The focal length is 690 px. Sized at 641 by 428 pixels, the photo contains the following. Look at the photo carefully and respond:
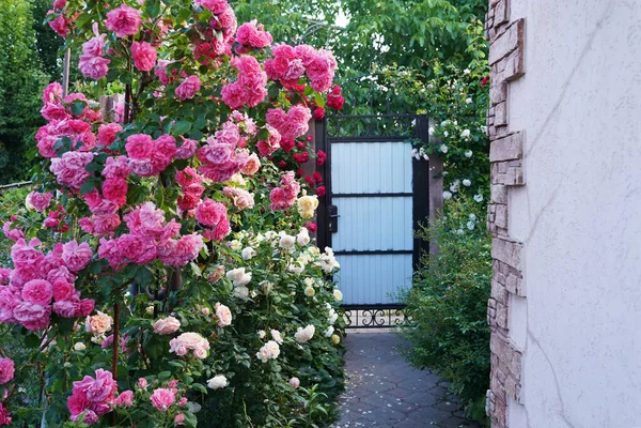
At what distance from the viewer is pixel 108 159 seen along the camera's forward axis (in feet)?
6.83

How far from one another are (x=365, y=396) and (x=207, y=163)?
2.89 meters

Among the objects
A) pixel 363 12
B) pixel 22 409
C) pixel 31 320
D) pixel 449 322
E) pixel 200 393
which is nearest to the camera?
pixel 31 320

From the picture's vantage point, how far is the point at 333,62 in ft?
7.88

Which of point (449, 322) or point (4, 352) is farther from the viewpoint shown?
point (449, 322)

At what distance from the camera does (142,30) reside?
2.45 metres

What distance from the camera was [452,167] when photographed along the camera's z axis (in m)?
6.68

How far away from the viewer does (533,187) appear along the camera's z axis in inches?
86.7

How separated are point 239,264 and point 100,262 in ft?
4.68

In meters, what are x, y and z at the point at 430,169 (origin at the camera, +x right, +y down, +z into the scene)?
(1.06, -0.43, 6.68)

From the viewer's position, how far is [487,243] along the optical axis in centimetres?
456

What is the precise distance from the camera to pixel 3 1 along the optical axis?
1404 cm

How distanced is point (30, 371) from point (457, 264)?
2772 millimetres

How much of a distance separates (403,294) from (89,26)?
3611 mm

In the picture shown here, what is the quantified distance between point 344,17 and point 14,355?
772 centimetres

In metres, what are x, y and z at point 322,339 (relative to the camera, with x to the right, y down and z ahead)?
(0.01, 0.87, 4.74)

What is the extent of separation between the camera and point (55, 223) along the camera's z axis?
2592 millimetres

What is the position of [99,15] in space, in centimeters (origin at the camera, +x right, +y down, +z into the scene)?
(-76, -68, 236)

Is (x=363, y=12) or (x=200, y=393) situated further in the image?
(x=363, y=12)

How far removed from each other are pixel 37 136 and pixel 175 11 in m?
0.65

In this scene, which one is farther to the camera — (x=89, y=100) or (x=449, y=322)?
(x=449, y=322)

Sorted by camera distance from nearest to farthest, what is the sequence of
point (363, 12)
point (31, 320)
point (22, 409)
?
point (31, 320), point (22, 409), point (363, 12)

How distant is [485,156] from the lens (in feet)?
21.6
